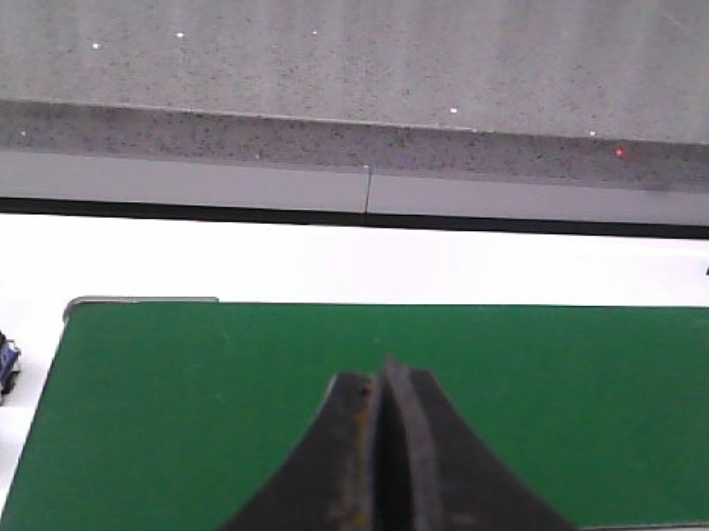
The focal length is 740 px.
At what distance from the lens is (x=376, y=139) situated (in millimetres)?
569

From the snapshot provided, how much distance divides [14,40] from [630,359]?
0.535 m

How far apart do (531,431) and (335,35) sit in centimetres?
46.9

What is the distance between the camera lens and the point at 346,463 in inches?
3.46

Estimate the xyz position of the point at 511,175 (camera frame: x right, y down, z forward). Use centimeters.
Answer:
(12.7, -7.2, 59.5)

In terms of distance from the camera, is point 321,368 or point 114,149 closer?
point 321,368

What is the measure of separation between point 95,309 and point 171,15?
1.305 feet

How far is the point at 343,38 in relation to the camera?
0.700 meters

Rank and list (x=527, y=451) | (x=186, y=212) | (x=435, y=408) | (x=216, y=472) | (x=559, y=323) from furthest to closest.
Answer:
(x=186, y=212) → (x=559, y=323) → (x=527, y=451) → (x=216, y=472) → (x=435, y=408)

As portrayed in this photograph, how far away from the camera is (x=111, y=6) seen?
709 millimetres

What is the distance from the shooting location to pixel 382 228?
0.617m

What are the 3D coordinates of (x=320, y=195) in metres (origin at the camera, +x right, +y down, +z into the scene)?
(-0.028, -0.057, 0.608)

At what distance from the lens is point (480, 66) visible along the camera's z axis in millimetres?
674

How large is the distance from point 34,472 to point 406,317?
0.200 m

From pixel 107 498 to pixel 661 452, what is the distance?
251 millimetres

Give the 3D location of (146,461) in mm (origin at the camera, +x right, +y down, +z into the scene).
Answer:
(-89, 84, 328)

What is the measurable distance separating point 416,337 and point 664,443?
134 millimetres

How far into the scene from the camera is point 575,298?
0.563 meters

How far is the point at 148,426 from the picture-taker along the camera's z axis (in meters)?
0.344

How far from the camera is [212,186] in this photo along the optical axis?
0.596 metres

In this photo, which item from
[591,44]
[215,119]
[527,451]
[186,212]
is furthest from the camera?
[591,44]

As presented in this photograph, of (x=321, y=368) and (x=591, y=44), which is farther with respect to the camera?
(x=591, y=44)

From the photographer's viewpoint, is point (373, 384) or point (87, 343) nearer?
point (373, 384)
